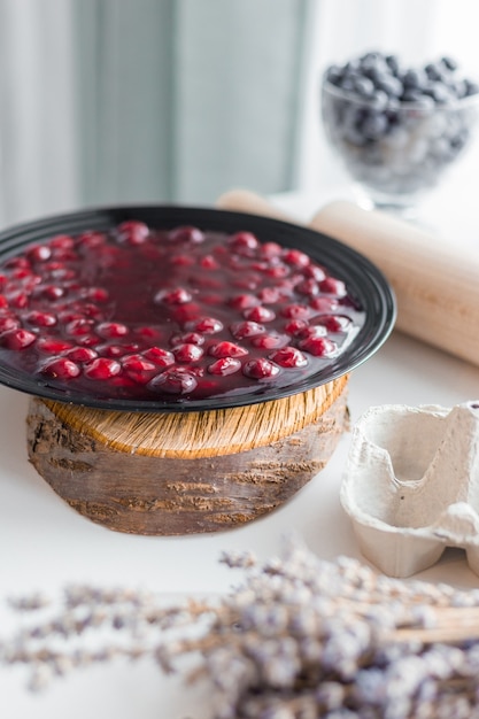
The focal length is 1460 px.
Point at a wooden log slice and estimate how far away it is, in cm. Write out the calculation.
Position in the image: (184, 462)
Edge pixels: (39, 471), (333, 448)
Apparent span = √((333 - 39)² + (471 - 448)²) = 295 px
Real span ≈ 17.5 cm
Distance from the camera = focal length × real span / apparent span = 1460 × 17.5 / 295 = 86.6 cm
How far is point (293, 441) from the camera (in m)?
0.875
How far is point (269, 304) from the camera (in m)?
0.998
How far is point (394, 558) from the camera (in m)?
0.826
